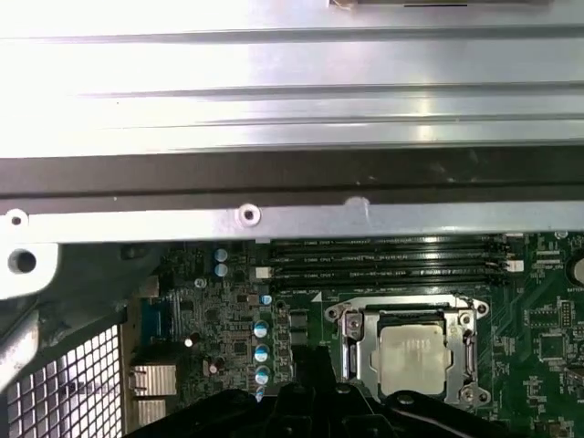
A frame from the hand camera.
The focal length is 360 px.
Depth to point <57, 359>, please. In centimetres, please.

Close to 13.9 centimetres.

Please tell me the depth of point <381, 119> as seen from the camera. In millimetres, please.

Around 253 millimetres.

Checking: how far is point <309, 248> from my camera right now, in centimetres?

Roughly 22.4 centimetres.

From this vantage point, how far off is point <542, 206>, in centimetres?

Point <542, 206> sits about 7.7 centimetres away.

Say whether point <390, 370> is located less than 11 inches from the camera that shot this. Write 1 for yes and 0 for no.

1

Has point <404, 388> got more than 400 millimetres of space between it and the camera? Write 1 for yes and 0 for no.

0

